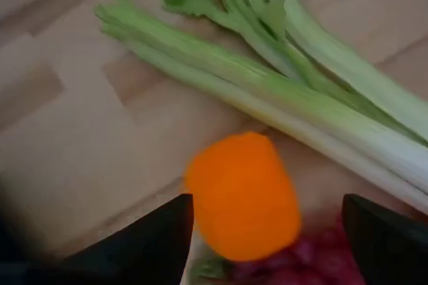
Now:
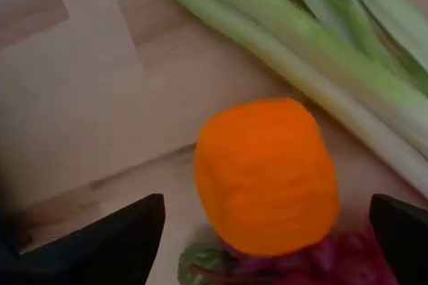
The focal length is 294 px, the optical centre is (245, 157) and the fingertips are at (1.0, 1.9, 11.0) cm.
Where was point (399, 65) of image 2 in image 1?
[338, 90]
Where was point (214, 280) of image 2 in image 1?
out of view
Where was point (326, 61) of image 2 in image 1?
[277, 98]
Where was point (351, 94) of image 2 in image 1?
[303, 120]
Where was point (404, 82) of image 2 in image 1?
[343, 104]
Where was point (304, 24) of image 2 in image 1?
[254, 74]
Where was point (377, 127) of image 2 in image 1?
[331, 142]
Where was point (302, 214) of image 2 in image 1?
[272, 225]
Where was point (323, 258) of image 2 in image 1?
[302, 254]
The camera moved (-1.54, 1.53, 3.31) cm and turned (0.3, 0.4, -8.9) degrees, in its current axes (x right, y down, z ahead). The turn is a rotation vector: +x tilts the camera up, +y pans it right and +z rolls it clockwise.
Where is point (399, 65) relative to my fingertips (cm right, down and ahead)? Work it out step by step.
In image 1: (338, 90)
Lens distortion: small
Corrected for the turn = (338, 90) rotated by (-0.3, -0.4, 8.9) degrees = (345, 107)
Disparity in x = 345 - 399 = -54 px
Pixels from centre = 345 - 245 = 100 px
Depth = (focal length * move right - pixels from centre * move ahead) / disparity = (294 * (-1.54) - 100 * 3.31) / (-54) = (-452.76 - 331) / (-54) = -783.76 / (-54) = 14.5 cm
Right of the camera = (x - centre x) * depth / focal length = (399 - 245) * 14.5 / 294 = 7.6 cm
Down from the camera = (y - centre y) * depth / focal length = (65 - 157) * 14.5 / 294 = -4.5 cm
Offset = (right, down, depth) - fingertips = (7.6, -4.5, 14.5) - (1.0, 1.9, 11.0) = (6.6, -6.4, 3.5) cm
Would closing now pinch that exact spot? no
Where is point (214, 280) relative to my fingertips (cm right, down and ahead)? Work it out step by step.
In image 1: out of view, so can't triangulate
Depth ~ 17.5 cm
Right of the camera = (x - centre x) * depth / focal length = (214 - 245) * 17.5 / 294 = -1.8 cm
Down from the camera = (y - centre y) * depth / focal length = (280 - 157) * 17.5 / 294 = 7.3 cm
Offset = (right, down, depth) - fingertips = (-1.8, 7.3, 17.5) - (1.0, 1.9, 11.0) = (-2.8, 5.4, 6.5) cm
Would closing now pinch that exact spot? no
